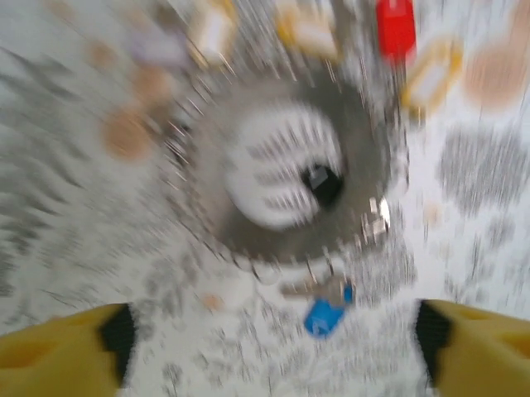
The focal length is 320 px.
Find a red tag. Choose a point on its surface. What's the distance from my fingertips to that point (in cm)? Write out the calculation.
Where the fingertips would meet: pixel (274, 316), depth ~ 9.4 cm
Red tag: pixel (396, 26), depth ~ 19.7 cm
Ahead = object depth - fingertip depth = 19.7 - 9.4 = 10.3 cm
Right of the fingertips ~ 7.7 cm
Down from the fingertips ~ -14.0 cm
Distance = sqrt(ahead**2 + right**2 + down**2) = sqrt(10.3**2 + 7.7**2 + (-14.0)**2) = 19.0 cm
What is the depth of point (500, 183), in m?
0.213
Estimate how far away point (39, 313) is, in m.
0.270
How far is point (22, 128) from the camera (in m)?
0.243
